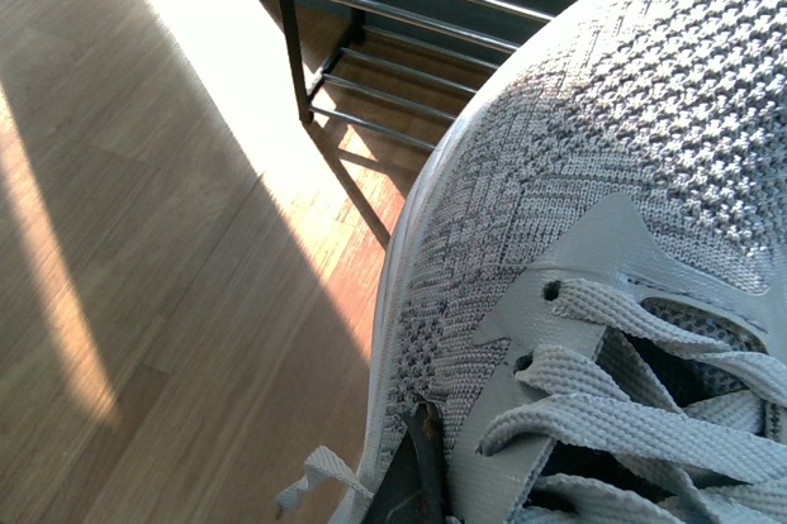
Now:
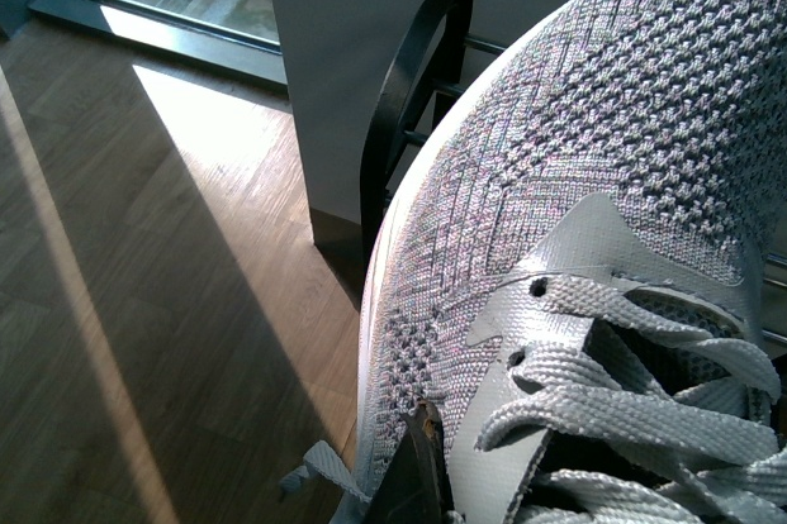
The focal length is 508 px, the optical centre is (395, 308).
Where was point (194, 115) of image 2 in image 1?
hidden
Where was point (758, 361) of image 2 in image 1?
moved
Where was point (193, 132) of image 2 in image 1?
hidden
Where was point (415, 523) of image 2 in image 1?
on the gripper
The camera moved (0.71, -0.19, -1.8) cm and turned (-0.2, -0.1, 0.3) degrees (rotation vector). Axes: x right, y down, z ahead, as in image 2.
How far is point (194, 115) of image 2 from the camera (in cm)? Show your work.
In image 1: hidden, so can't triangulate
Depth by eye ≈ 92.6 cm
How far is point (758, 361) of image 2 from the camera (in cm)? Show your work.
In image 1: it moved, so can't triangulate
Depth by eye ≈ 8.5 cm
